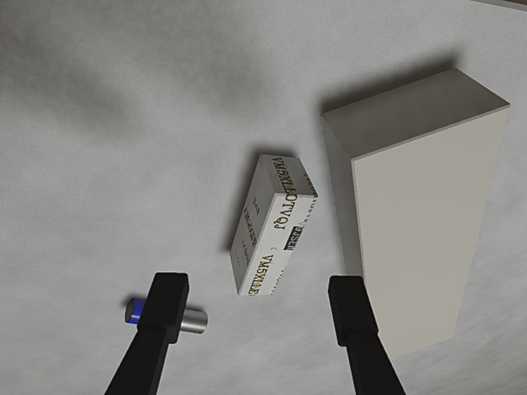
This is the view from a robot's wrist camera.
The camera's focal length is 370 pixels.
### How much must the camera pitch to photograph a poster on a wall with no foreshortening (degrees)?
around 47°

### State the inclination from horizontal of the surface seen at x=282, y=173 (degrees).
around 90°

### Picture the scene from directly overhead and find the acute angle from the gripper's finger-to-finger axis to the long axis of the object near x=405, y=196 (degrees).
around 74°

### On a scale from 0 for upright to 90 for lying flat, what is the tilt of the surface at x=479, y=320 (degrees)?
around 90°

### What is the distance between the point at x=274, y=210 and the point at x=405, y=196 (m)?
around 0.06 m

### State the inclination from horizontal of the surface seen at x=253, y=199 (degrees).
around 90°

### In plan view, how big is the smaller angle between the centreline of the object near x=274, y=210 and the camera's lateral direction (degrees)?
around 75°

